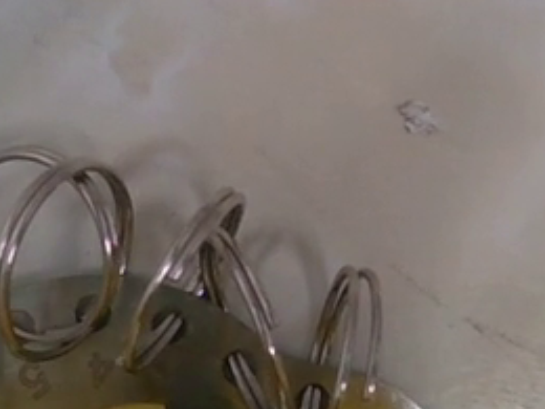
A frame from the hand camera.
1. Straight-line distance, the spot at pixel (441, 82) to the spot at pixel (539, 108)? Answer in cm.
1.4 centimeters
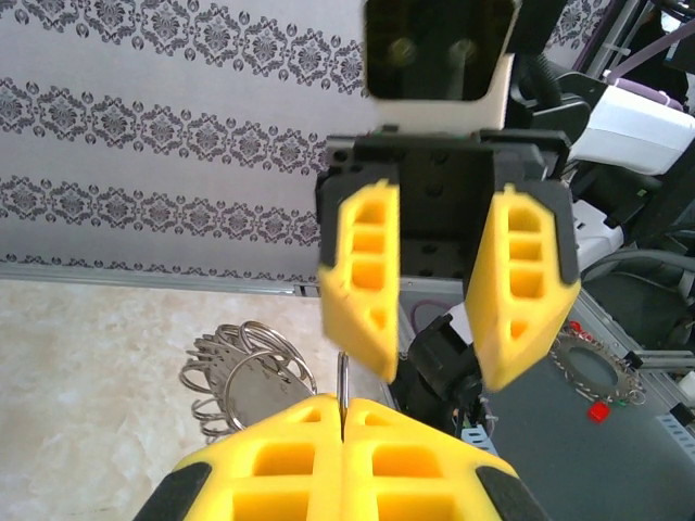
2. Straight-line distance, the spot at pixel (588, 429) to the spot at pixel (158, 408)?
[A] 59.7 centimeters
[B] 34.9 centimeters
A
